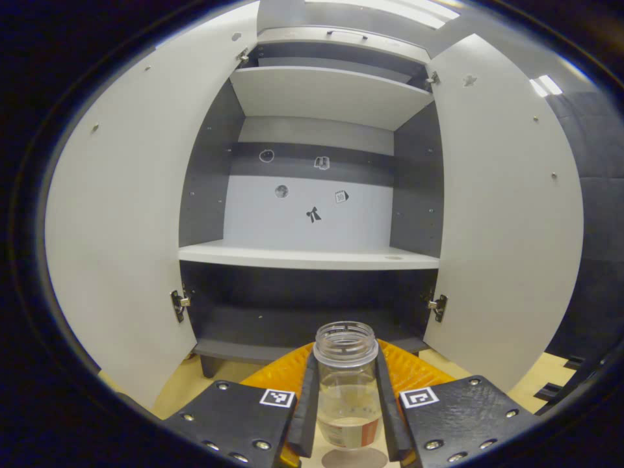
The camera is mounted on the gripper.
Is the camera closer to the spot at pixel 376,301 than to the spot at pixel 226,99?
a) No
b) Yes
a)
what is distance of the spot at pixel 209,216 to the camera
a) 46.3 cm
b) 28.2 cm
a)
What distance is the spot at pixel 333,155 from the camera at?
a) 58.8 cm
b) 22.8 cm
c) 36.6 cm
a)
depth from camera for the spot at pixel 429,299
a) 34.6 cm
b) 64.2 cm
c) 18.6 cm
a)
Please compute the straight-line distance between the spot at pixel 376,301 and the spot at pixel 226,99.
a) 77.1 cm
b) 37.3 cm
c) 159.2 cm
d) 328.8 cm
a)
